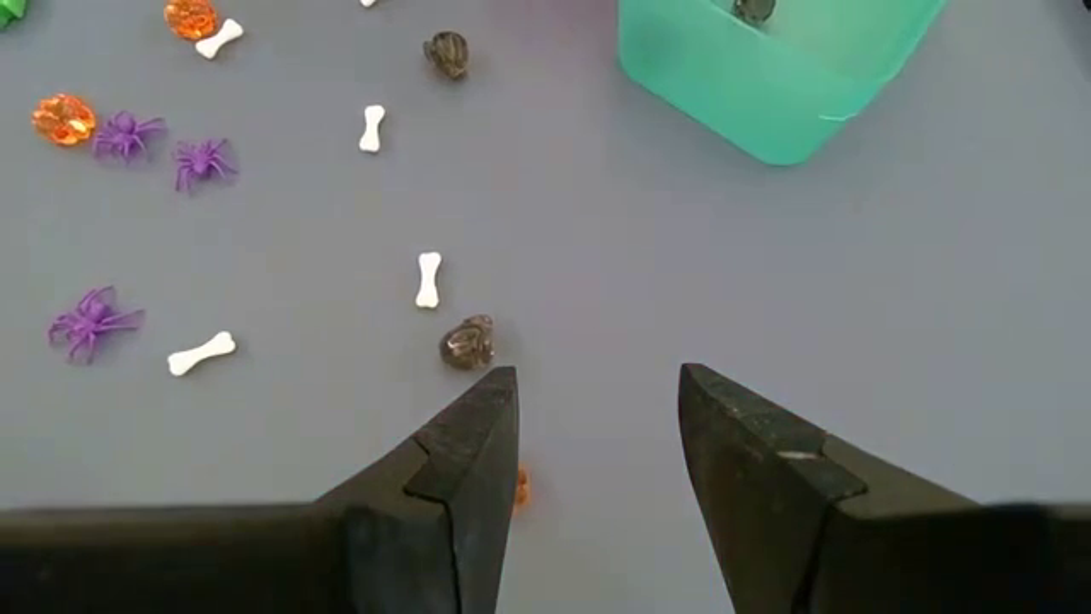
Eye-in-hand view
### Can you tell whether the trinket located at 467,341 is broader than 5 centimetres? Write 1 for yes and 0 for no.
0

